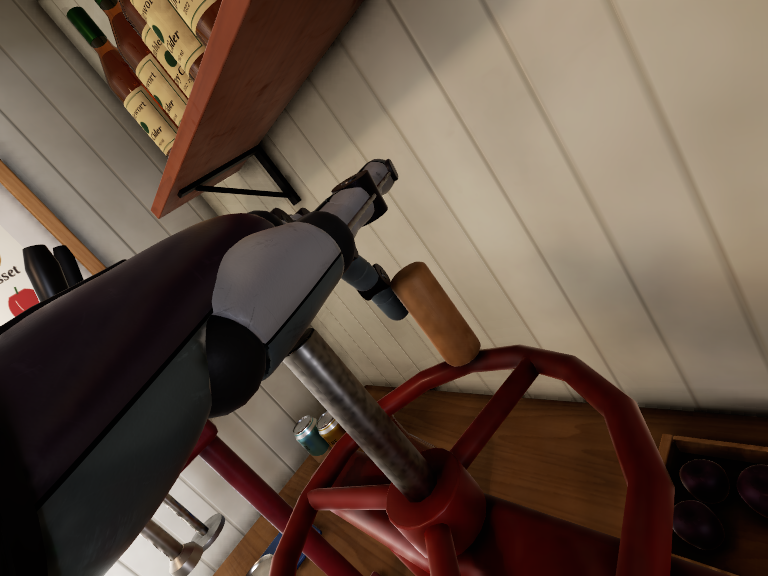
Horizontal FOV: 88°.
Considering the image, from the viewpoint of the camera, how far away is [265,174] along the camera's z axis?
31.95 inches

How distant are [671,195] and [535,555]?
39.9cm

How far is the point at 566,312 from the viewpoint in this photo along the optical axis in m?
0.575

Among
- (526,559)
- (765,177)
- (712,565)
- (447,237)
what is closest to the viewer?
(526,559)

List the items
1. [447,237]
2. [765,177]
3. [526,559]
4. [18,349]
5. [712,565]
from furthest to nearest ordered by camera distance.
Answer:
[447,237]
[712,565]
[765,177]
[526,559]
[18,349]

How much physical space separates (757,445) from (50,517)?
659 millimetres

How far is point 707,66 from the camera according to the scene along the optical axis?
32.4 cm

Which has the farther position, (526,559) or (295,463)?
(295,463)

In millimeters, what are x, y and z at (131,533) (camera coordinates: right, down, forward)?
(-38, 37, 60)

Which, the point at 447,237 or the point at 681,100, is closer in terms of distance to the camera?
the point at 681,100

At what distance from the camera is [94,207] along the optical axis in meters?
0.918

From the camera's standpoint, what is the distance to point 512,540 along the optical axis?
0.143 meters

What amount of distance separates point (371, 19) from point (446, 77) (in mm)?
113

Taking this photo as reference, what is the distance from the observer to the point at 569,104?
40.1 centimetres

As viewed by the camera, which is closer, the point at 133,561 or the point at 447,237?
the point at 447,237

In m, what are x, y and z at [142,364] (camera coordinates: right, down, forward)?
(-0.038, 0.012, 0.063)

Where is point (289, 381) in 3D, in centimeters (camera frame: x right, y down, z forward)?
(-26.5, 26.3, 112.1)

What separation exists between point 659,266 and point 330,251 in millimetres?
472

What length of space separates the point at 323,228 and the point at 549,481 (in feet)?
2.051

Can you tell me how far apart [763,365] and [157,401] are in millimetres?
614

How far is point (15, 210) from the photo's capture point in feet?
2.727

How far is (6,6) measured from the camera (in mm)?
881

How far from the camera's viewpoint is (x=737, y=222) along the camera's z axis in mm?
380
